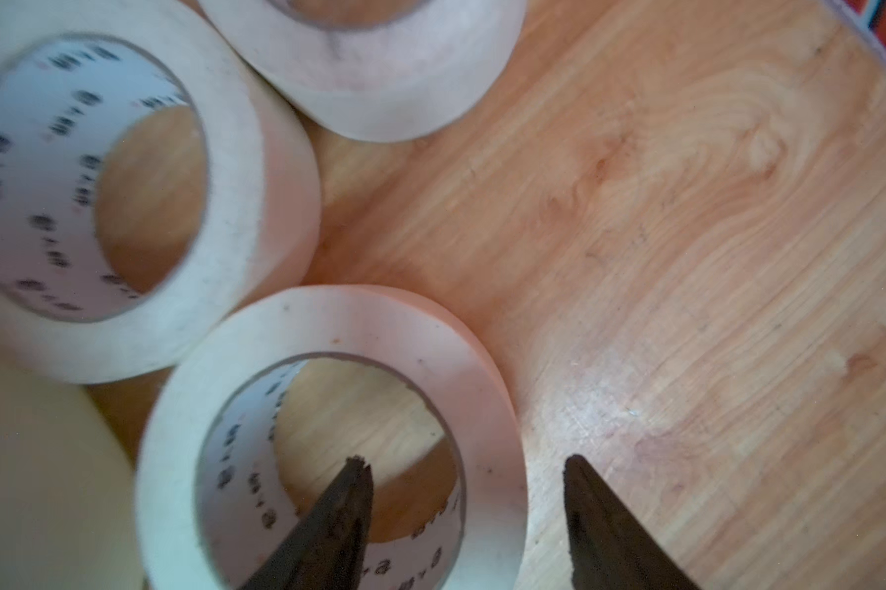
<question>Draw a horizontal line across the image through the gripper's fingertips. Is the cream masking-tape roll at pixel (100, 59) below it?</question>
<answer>No.</answer>
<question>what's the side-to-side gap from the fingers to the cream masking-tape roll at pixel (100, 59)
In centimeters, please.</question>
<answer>Around 12.3 cm left.</answer>
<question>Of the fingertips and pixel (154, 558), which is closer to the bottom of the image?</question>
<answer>Pixel (154, 558) is nearer the bottom of the image than the fingertips.</answer>
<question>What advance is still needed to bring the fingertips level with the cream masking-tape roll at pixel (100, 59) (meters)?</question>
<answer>About 0.067 m, forward only.</answer>
